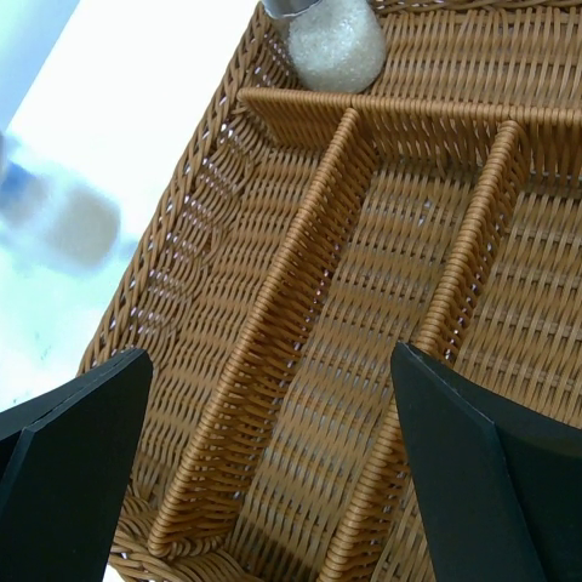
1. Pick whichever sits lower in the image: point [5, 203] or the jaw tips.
In the image, the jaw tips appear lower than point [5, 203].
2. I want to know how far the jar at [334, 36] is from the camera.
285 millimeters.
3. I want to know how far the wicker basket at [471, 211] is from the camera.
208 millimeters.
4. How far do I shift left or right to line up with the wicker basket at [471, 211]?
Estimate: 87 millimeters right.
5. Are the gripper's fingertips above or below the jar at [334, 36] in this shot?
In the shot, the gripper's fingertips are below the jar at [334, 36].
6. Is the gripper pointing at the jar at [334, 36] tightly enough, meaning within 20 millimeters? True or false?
False
